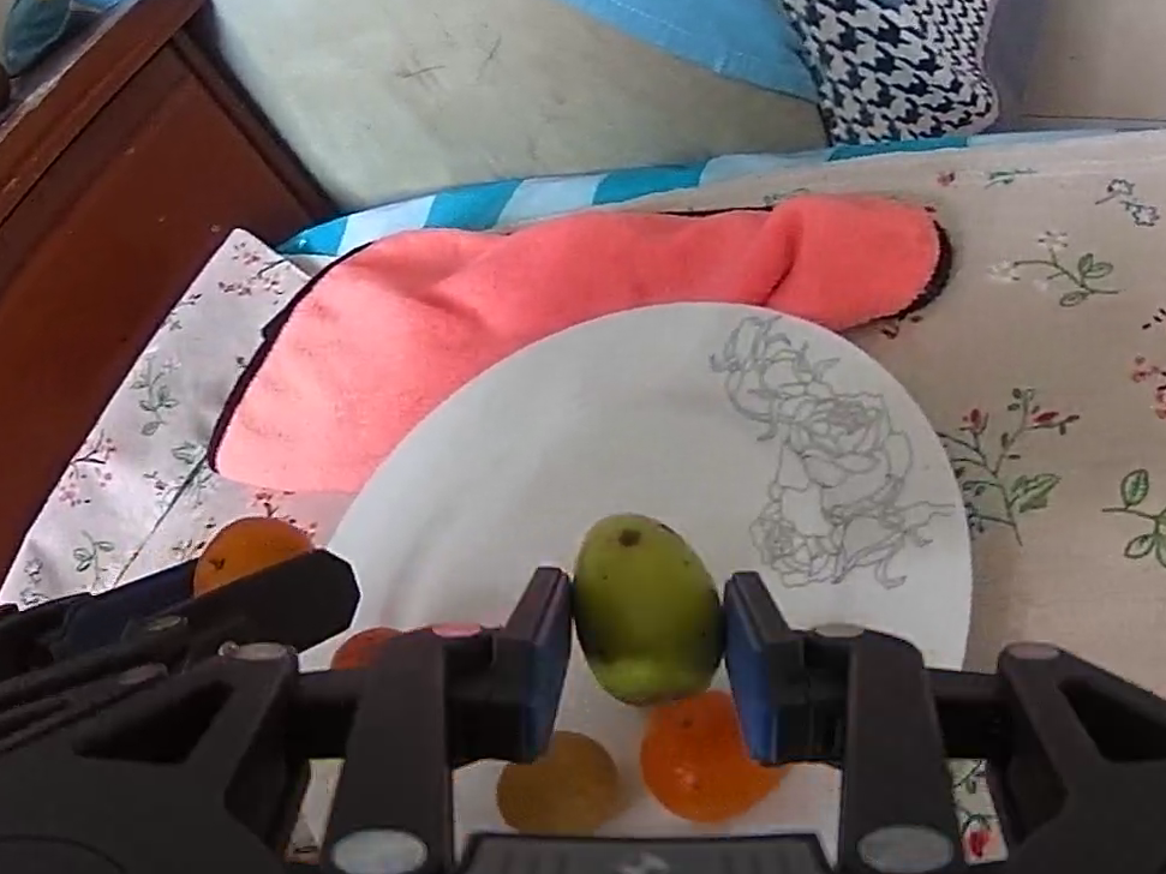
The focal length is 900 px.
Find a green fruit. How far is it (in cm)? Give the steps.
Location: (650, 622)
Opposite edges: (627, 515), (665, 701)
Size in the image = √((665 - 627)² + (701 - 515)²) = 190 px
Actual size ≈ 3.1 cm
Distance from the camera = focal length × actual size / size in the image = 900 × 3.1 / 190 = 14.7 cm
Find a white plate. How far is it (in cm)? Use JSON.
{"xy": [743, 426], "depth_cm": 25.7}
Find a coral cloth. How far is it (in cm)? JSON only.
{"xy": [416, 313], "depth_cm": 33.6}
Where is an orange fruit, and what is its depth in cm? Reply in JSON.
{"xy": [697, 762], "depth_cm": 17.6}
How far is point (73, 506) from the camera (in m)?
0.38
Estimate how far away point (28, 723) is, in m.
0.10
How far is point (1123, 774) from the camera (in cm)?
6.1
